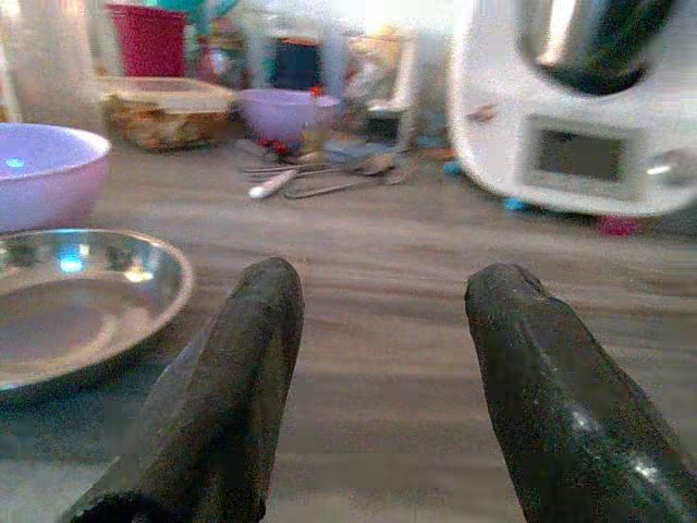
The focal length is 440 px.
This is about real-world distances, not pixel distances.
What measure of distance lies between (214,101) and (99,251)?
316 millimetres

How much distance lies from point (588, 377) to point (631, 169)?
470 millimetres

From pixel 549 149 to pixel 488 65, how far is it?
0.120 m

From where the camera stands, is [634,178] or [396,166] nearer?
[634,178]

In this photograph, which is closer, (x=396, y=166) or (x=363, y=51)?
(x=396, y=166)

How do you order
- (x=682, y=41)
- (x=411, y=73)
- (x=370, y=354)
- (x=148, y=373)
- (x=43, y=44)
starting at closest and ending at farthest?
(x=148, y=373)
(x=370, y=354)
(x=43, y=44)
(x=682, y=41)
(x=411, y=73)

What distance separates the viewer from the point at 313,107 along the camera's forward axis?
55.7 centimetres

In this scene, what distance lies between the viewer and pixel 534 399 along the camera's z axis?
0.066 m

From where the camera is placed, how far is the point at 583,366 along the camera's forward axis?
0.062 meters

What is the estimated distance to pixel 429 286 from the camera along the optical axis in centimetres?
30.8

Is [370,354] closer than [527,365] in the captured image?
No

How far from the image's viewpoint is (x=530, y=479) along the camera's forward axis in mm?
68

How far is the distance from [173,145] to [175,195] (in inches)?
5.99

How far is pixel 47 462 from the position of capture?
16.7cm

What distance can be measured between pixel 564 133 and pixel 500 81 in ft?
0.299

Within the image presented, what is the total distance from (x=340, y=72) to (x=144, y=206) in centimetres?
44.9

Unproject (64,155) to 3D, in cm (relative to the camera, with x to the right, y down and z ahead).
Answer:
(-21.6, -7.9, 33.4)

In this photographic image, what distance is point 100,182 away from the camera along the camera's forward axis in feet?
0.926

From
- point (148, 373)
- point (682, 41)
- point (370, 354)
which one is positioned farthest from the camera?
point (682, 41)

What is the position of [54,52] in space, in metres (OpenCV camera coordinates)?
(-0.267, -0.188, 0.401)

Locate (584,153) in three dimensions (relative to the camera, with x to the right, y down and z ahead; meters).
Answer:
(0.246, -0.108, 0.452)

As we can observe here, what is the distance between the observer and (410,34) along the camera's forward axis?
64.8 centimetres

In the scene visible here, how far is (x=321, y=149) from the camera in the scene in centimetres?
57.0
